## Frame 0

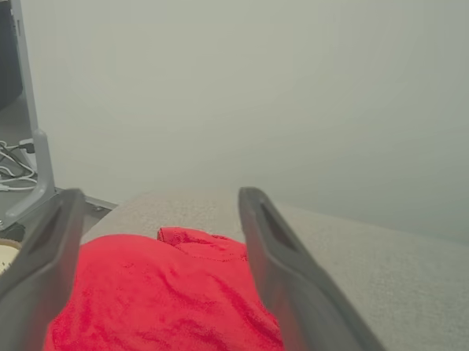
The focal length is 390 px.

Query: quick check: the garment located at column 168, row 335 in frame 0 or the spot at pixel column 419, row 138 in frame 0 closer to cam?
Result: The garment located at column 168, row 335 in frame 0 is closer to the camera.
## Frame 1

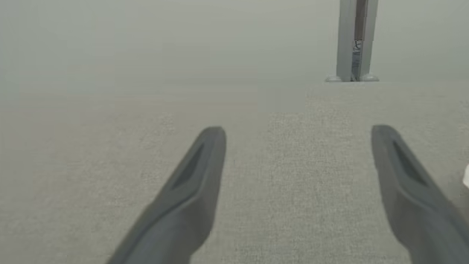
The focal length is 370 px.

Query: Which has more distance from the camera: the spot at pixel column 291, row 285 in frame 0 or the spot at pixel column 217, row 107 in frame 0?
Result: The spot at pixel column 217, row 107 in frame 0 is deeper.
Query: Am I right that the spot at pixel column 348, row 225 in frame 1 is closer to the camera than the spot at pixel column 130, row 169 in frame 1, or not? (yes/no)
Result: Yes.
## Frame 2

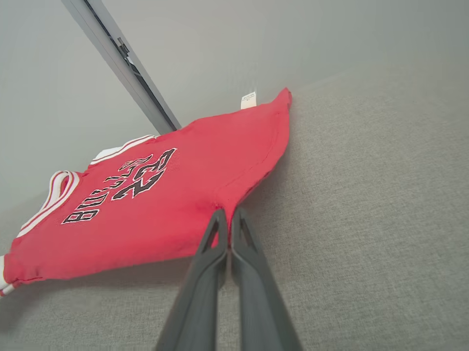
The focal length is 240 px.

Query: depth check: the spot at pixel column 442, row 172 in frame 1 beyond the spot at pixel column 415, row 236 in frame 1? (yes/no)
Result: Yes.
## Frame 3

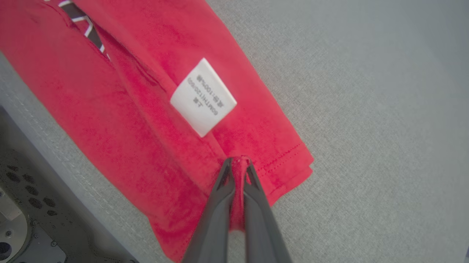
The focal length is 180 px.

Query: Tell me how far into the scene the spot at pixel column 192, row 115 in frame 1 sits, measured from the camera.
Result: 38.1 centimetres.
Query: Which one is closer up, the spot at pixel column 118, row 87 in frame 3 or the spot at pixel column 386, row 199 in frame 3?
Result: The spot at pixel column 118, row 87 in frame 3 is closer to the camera.
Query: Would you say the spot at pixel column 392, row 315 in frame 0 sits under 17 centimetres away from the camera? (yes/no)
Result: No.
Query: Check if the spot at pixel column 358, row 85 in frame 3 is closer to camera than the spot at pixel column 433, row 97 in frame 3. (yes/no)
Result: Yes.
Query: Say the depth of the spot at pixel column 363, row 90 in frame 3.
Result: The depth is 17.3 centimetres.
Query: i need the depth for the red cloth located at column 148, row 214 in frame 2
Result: Its depth is about 22.3 centimetres.
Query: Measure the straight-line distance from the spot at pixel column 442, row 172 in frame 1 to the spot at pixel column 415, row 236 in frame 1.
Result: The distance is about 22.3 centimetres.
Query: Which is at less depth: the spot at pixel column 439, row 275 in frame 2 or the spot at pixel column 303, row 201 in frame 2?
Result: The spot at pixel column 439, row 275 in frame 2 sits closer.
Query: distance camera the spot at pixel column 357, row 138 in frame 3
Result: Depth: 16.2 centimetres.
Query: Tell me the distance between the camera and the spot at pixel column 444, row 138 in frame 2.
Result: Roughly 20.3 centimetres.
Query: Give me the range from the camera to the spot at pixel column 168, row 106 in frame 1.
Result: Looks like 40.7 centimetres.
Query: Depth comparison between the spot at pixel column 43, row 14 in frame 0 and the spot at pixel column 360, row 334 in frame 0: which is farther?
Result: The farther one is the spot at pixel column 43, row 14 in frame 0.
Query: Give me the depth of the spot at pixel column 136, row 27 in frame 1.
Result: 70.4 centimetres, roughly.
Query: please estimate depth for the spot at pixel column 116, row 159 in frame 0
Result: Depth: 84.5 centimetres.
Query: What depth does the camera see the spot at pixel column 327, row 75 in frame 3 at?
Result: 16.2 centimetres, roughly.
